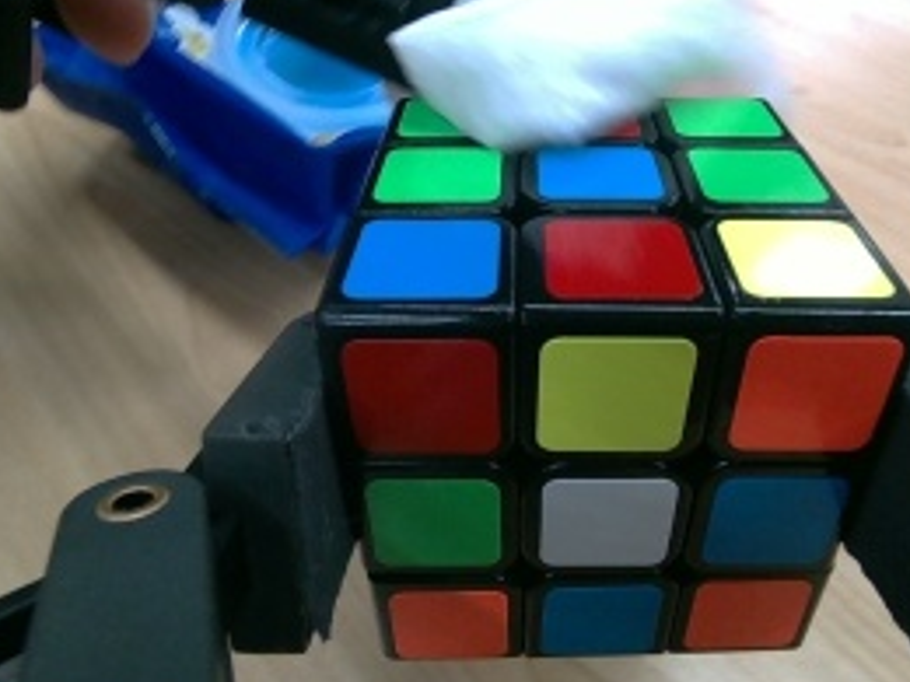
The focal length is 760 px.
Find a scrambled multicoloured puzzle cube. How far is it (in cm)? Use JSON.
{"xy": [617, 316], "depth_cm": 6.9}
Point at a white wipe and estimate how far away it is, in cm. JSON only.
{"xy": [596, 19], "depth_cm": 10.3}
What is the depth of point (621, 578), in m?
0.088
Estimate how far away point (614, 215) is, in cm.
8.0
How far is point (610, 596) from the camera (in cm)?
9.0
